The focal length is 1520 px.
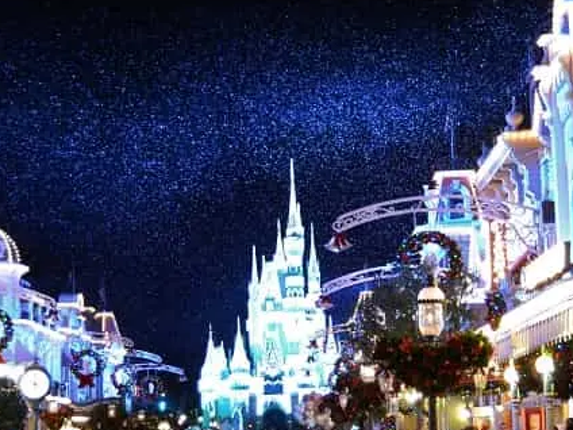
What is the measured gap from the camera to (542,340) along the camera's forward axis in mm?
31051

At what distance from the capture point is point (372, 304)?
167 feet

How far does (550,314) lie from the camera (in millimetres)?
29324

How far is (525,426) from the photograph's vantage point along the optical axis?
141 ft

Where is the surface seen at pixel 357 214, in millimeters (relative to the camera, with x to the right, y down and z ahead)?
(1724, -16, 36946)

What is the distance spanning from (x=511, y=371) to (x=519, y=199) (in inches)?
330

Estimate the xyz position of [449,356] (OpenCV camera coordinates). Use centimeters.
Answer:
(225, 195, 2098)

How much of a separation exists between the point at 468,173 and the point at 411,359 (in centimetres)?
2978

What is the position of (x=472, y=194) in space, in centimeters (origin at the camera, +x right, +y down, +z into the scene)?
(444, -50, 3634)

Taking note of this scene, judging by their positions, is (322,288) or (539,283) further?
(322,288)

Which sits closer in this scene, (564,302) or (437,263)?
(564,302)

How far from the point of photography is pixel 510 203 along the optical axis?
120ft

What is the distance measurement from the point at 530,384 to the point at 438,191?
16.0 metres

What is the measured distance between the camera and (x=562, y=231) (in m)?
34.3

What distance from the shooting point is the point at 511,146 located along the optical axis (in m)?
39.3

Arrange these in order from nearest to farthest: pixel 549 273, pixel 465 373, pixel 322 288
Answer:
pixel 465 373, pixel 549 273, pixel 322 288

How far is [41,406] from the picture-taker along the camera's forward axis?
70877 millimetres

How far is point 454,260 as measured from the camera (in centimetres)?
3138

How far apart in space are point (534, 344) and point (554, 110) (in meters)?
5.86

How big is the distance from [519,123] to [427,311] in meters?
18.6

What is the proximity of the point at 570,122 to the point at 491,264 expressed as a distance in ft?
29.7

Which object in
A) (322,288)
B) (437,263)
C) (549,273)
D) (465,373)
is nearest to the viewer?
(465,373)

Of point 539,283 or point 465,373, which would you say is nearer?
point 465,373
